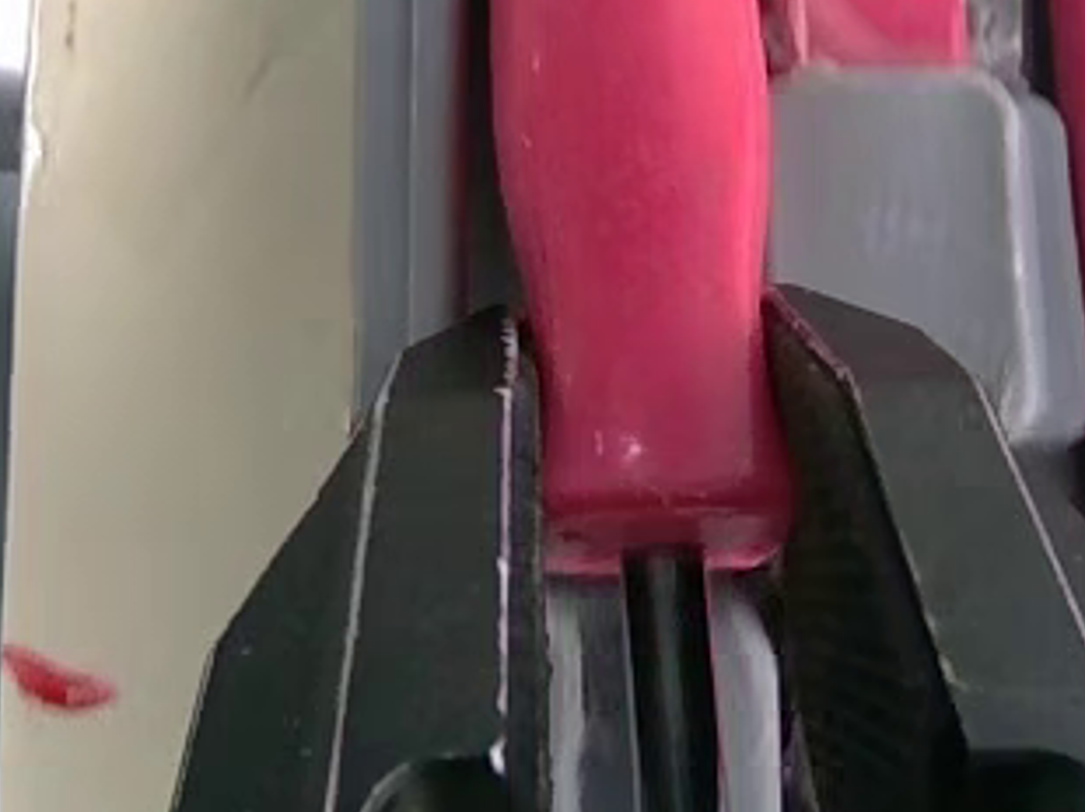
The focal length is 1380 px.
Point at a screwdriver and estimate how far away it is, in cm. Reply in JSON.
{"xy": [628, 54], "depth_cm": 9.7}
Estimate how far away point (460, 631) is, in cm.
6.3
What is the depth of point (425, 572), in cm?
6.6
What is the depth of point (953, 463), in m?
0.071
